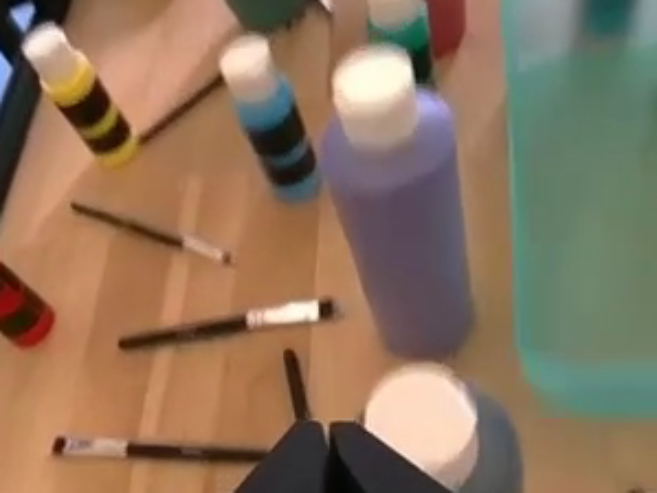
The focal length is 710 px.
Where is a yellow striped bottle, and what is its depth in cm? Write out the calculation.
Position in the image: (75, 91)
Edges: (34, 28), (123, 162)
Span in pixels = √((123 − 34)² + (162 − 28)²) = 161 px
Physical span ≈ 10.3 cm
Depth = focal length × physical span / span in pixels = 710 × 10.3 / 161 = 45.4 cm
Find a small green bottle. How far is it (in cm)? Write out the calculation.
Position in the image: (396, 9)
Edges: (368, 24), (428, 19)
Span in pixels = √((428 − 368)² + (24 − 19)²) = 60 px
Physical span ≈ 3.1 cm
Depth = focal length × physical span / span in pixels = 710 × 3.1 / 60 = 36.7 cm
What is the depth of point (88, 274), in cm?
46.3
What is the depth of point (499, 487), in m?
0.18
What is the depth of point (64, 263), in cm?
47.5
